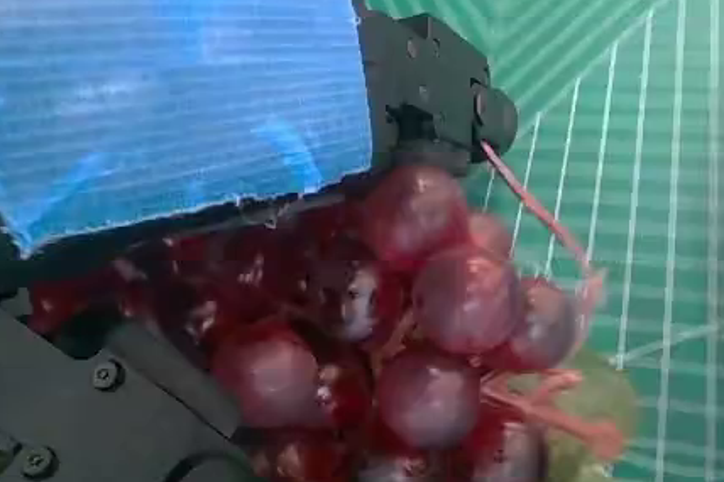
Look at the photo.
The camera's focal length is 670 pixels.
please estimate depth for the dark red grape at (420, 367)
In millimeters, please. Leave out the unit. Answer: 106
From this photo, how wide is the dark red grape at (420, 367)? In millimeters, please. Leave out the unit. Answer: 16
